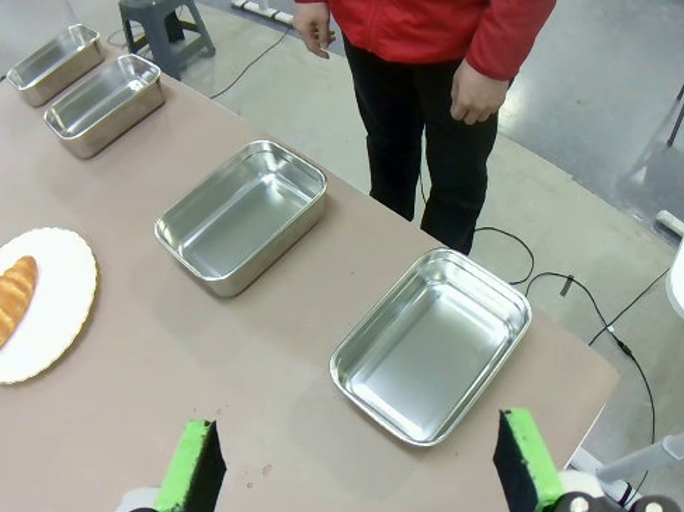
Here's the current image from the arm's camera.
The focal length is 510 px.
Tell me the distance between the camera and the spot at pixel (629, 56).
1. 2.23 m
2. 0.76 m
3. 1.30 m
Answer: 1
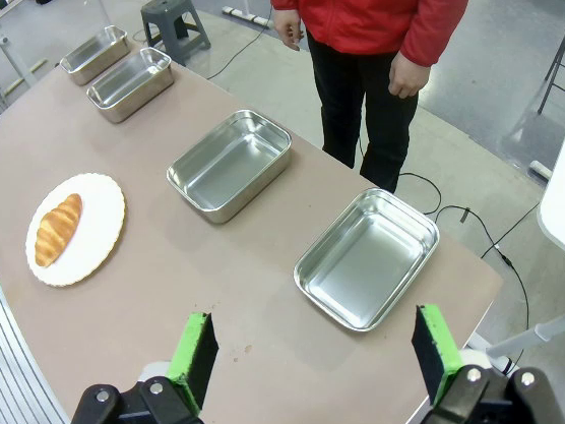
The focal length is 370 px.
Tell me the distance between the camera and the spot at pixel (334, 212).
1. 0.78 m
2. 0.55 m
Answer: 2
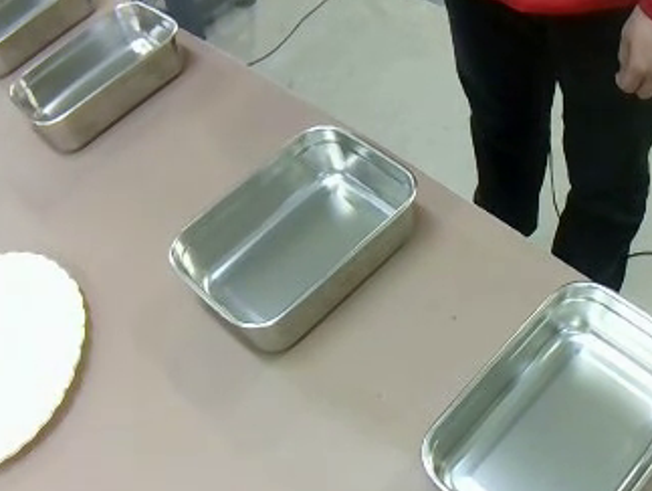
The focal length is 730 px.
Tell me the distance between the camera and the spot at pixel (176, 37).
1. 0.84 m
2. 1.29 m
3. 1.99 m
Answer: 1
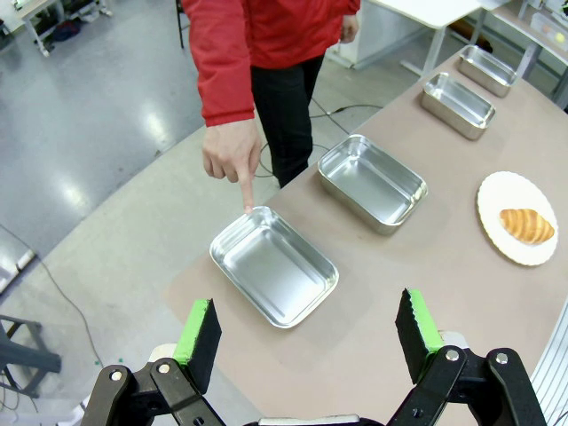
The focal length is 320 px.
Tell me the distance between the camera and the spot at pixel (133, 253).
1. 6.57 m
2. 3.15 m
3. 1.51 m
Answer: 3
